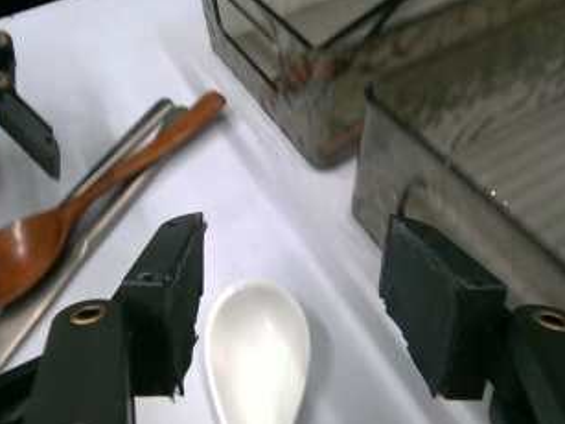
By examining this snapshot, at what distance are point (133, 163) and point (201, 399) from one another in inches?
5.09

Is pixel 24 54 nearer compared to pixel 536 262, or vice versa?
pixel 536 262

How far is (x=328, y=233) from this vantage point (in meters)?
0.20

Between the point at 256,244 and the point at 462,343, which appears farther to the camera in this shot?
the point at 256,244

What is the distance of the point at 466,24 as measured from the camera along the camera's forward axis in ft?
0.64

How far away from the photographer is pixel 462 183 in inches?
4.89

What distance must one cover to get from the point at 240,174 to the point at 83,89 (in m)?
0.15

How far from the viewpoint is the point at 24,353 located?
0.575ft

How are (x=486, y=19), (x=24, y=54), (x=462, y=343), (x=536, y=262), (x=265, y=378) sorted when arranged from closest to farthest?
(x=462, y=343)
(x=536, y=262)
(x=265, y=378)
(x=486, y=19)
(x=24, y=54)

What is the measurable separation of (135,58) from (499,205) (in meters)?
0.28

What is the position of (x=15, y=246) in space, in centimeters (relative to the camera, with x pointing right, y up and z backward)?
(-13.5, -1.7, -19.1)

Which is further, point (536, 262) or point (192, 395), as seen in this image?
point (192, 395)

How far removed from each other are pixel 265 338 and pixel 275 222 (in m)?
0.07

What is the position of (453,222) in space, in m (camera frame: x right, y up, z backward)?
(0.056, -0.003, -0.136)

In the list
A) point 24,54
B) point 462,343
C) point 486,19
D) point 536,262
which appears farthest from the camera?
point 24,54

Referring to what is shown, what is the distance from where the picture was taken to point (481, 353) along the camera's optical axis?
72 millimetres

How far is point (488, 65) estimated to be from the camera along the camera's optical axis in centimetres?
18.5

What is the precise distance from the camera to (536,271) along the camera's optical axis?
11.4 cm

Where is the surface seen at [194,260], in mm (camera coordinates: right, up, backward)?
(-18, -10, -82)

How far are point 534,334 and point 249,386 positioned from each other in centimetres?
12.4

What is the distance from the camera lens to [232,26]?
239 millimetres

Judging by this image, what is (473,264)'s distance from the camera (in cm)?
7.5

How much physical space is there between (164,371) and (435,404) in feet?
0.42
